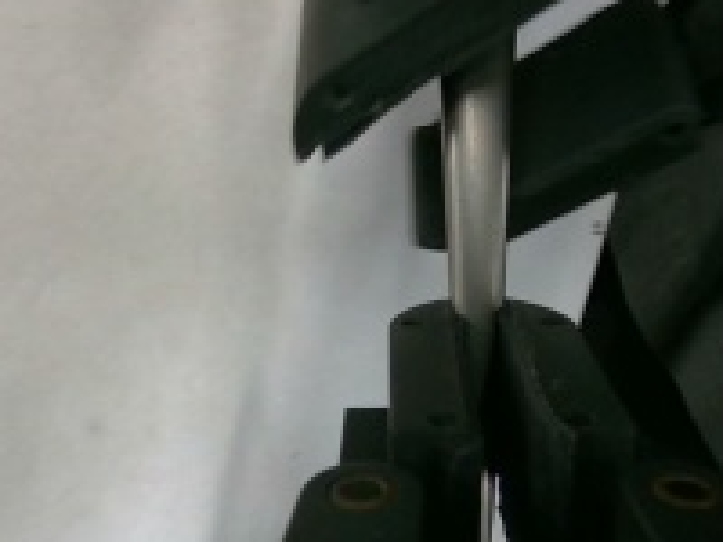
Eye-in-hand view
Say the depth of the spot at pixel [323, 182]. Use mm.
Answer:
Roughly 149mm from the viewpoint.
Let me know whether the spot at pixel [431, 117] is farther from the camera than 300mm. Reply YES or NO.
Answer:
NO
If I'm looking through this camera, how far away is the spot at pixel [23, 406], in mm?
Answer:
I'd estimate 138mm.
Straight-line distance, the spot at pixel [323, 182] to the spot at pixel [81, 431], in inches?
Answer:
Around 2.5in, point to point.
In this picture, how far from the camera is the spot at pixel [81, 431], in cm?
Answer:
Somewhere near 14.0cm.
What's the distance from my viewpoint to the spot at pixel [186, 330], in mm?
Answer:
144mm.
